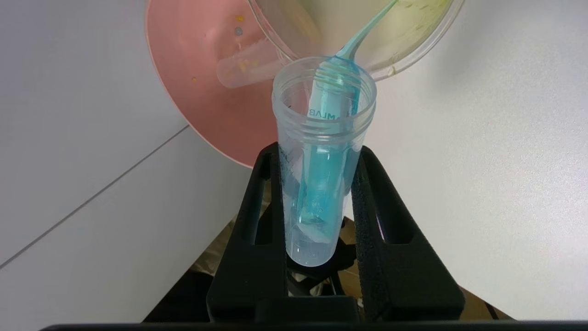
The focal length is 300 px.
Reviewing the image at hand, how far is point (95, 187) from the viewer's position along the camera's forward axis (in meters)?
0.333

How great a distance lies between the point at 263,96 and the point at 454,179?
18.4 centimetres

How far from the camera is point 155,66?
0.239 meters

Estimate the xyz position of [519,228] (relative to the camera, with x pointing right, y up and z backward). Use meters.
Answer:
(0.189, -0.054, -0.243)

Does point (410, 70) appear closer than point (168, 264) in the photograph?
Yes

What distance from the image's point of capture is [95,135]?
301mm

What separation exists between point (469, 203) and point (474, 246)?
57mm

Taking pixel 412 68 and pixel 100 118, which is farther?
pixel 100 118

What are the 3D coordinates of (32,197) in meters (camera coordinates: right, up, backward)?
(-0.241, -0.032, -0.273)

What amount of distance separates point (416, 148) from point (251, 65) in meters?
0.155

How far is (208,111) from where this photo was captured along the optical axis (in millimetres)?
274

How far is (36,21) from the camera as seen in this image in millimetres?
212

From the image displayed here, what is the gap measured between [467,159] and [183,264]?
0.572m

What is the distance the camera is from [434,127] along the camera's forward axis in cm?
23.0

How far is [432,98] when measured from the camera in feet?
0.709

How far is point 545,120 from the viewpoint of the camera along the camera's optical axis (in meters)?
0.184

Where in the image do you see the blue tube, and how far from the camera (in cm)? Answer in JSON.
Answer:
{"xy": [321, 156], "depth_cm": 10.2}

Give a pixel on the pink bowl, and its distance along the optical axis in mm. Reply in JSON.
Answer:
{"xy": [198, 92], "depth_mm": 269}

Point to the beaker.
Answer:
(413, 42)

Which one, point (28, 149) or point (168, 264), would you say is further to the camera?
point (168, 264)
